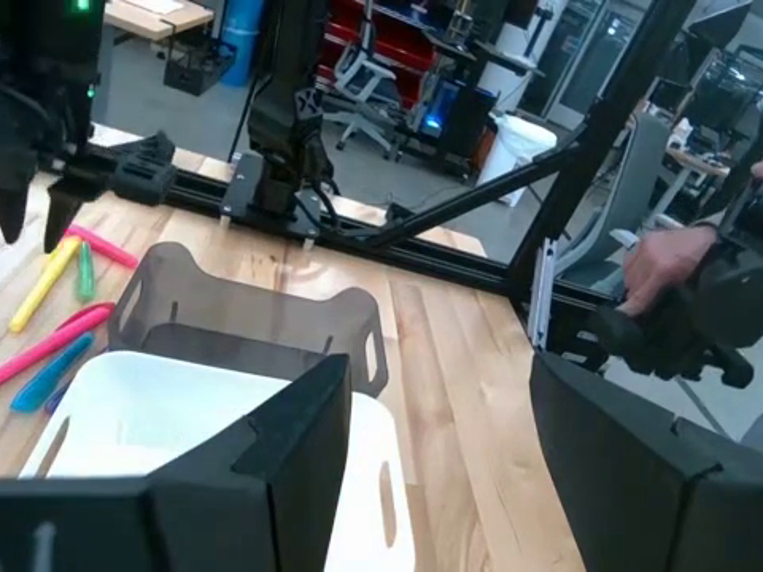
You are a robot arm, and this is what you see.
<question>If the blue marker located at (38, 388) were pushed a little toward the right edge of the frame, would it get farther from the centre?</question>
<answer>No</answer>
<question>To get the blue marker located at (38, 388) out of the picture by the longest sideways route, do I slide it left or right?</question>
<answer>Right</answer>
